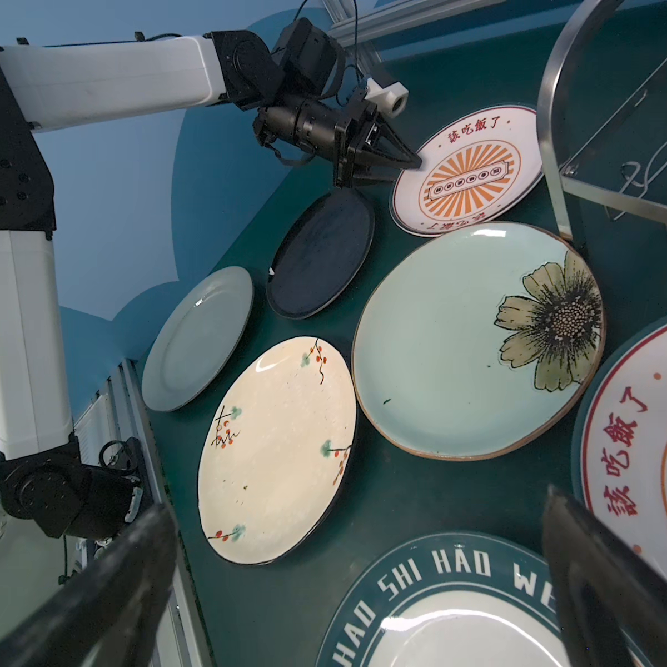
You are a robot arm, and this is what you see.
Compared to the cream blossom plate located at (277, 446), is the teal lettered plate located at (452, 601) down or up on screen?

down

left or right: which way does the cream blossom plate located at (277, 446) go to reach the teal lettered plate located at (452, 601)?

right

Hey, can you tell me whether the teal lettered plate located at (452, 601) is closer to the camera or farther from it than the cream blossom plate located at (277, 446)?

closer

